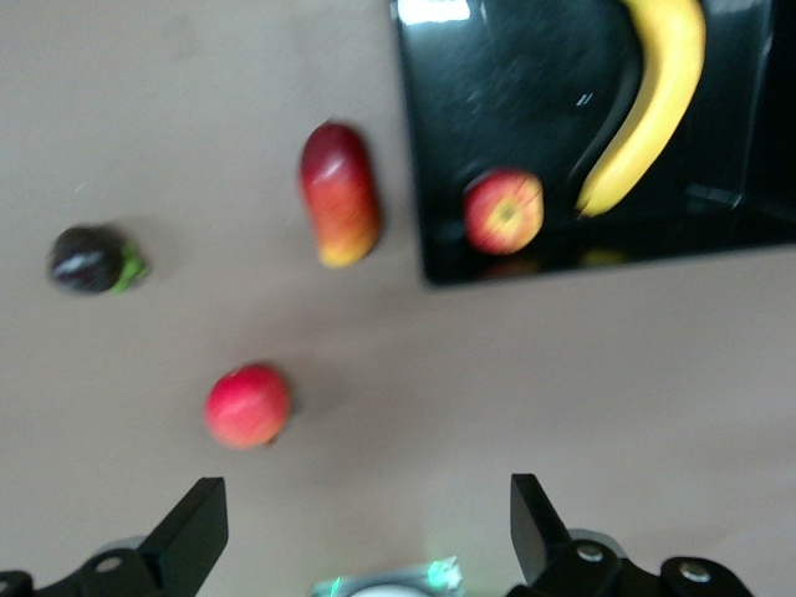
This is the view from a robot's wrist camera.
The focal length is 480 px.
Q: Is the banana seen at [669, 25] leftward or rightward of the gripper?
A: Right
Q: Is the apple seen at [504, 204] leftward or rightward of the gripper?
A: Right
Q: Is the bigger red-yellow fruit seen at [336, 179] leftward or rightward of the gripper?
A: Left
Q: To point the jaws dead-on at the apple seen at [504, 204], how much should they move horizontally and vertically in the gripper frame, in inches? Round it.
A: Right by 4 in, then up by 5 in
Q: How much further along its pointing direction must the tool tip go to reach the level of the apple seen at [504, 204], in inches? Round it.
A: 9 in
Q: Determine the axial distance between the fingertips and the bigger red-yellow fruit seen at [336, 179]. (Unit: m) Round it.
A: 0.23 m
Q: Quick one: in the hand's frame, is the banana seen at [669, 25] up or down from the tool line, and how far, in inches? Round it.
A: Up by 10 in
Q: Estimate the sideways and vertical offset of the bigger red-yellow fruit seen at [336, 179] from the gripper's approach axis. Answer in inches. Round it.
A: Left by 2 in, then up by 6 in
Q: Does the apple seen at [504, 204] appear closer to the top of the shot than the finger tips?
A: Yes
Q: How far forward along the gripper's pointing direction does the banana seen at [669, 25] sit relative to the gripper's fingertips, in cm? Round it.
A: 23 cm
